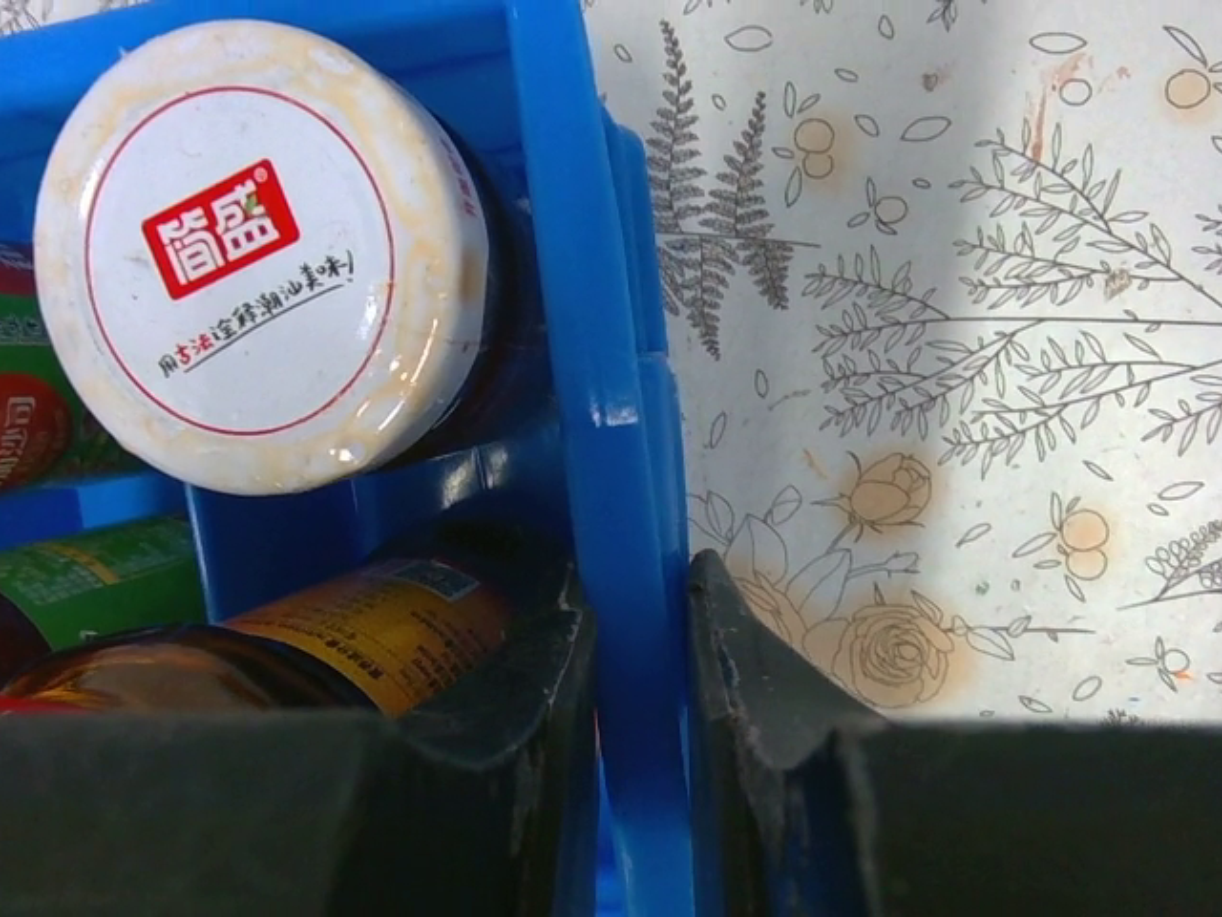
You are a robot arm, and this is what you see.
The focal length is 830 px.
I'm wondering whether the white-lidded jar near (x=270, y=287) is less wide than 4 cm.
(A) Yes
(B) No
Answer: (B)
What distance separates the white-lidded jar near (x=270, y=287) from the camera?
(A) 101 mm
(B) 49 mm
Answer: (A)
